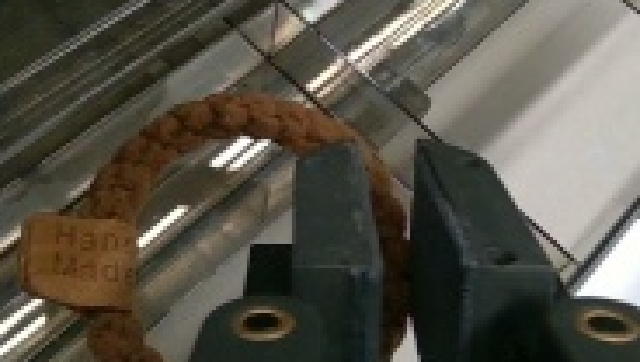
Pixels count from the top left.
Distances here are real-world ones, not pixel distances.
**Question:** How far is it from pixel x=349, y=353 over to pixel x=78, y=71?
**Answer:** 0.056 m.

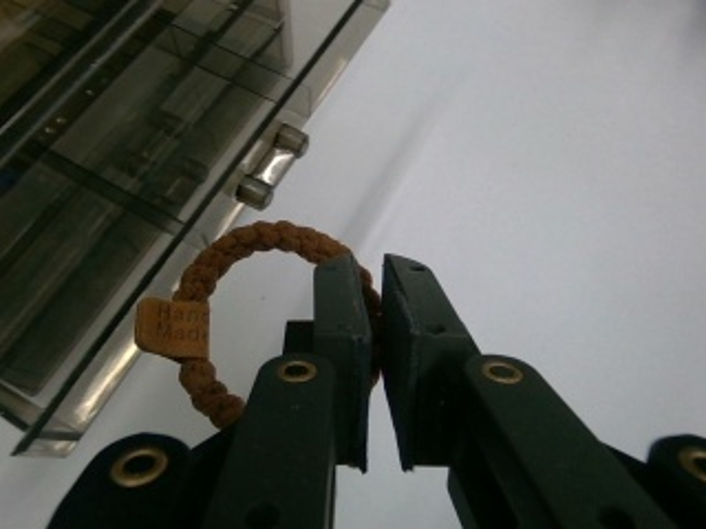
**Question:** How far is it from pixel x=179, y=316 over to pixel x=623, y=371?
**Answer:** 0.228 m.

